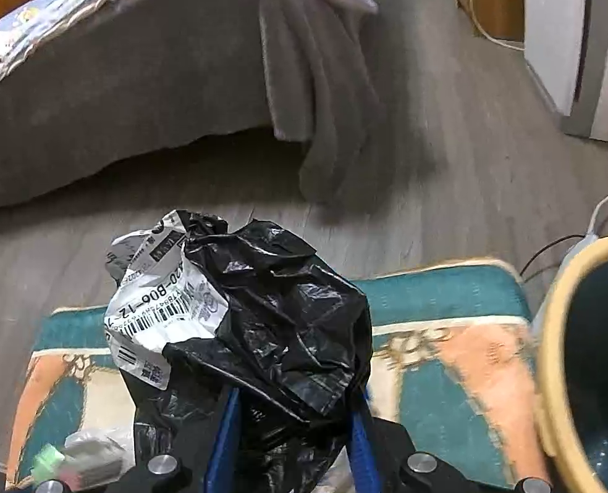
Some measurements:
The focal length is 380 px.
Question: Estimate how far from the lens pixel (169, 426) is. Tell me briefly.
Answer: Close to 5 in.

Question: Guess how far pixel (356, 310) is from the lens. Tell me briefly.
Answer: Roughly 5 in.

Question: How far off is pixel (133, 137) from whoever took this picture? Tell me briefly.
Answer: Close to 30 in.

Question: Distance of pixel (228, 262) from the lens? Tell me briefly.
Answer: The camera is 5 in from pixel (228, 262).

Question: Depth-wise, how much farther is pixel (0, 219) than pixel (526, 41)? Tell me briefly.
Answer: Pixel (0, 219) is 9 in farther back.

